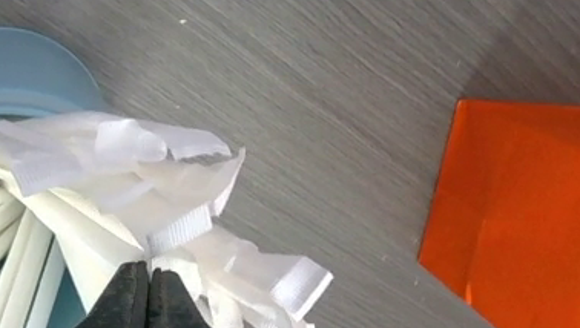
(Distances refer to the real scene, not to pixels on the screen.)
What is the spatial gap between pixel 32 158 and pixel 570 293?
289mm

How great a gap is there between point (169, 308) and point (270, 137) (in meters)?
0.28

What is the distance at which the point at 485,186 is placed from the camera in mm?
402

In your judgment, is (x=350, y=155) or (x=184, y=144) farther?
(x=350, y=155)

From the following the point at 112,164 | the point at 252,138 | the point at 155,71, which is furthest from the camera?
the point at 252,138

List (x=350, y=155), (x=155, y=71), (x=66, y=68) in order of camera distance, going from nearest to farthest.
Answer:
1. (x=66, y=68)
2. (x=155, y=71)
3. (x=350, y=155)

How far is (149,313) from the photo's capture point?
111mm

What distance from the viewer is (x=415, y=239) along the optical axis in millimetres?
454

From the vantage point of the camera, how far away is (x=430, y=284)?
472mm

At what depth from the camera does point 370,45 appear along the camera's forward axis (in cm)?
39.5

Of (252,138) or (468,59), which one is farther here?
(468,59)

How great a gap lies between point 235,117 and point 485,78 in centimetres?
15.8

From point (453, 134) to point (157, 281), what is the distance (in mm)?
325

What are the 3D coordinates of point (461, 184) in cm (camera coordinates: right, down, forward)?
(9.8, 1.3, 42.0)

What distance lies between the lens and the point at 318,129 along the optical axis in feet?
1.31

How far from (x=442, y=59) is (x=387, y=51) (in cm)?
3.7

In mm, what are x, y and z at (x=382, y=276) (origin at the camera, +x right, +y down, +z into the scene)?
(59, 75, 453)

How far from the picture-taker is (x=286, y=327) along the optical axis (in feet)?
0.53

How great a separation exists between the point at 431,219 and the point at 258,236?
11.4 centimetres

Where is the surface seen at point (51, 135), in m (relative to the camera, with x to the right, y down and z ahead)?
(-0.054, -0.007, 0.143)

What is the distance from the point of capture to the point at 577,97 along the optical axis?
18.21 inches

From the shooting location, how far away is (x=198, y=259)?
16.8 centimetres

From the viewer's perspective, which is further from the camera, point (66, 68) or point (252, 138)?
point (252, 138)
